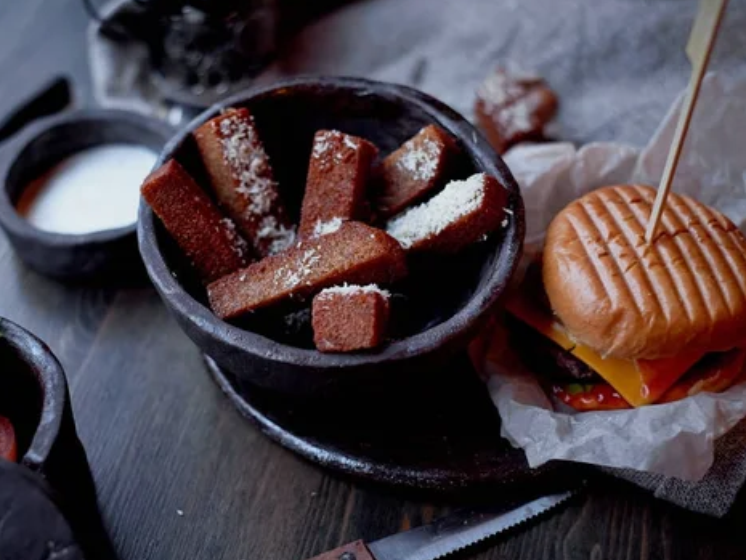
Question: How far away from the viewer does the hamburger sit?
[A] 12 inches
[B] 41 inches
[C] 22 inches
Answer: C

